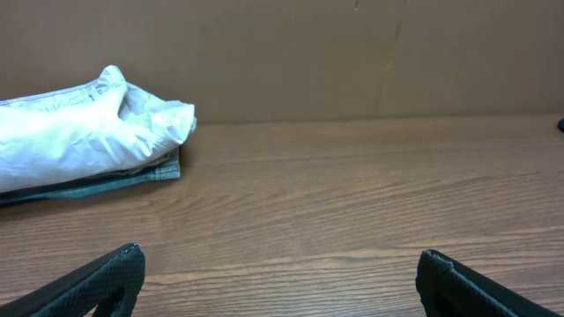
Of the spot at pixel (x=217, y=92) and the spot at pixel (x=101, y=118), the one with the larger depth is the spot at pixel (x=217, y=92).
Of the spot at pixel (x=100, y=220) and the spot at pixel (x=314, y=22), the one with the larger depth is the spot at pixel (x=314, y=22).
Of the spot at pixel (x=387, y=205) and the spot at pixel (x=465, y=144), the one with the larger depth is the spot at pixel (x=465, y=144).
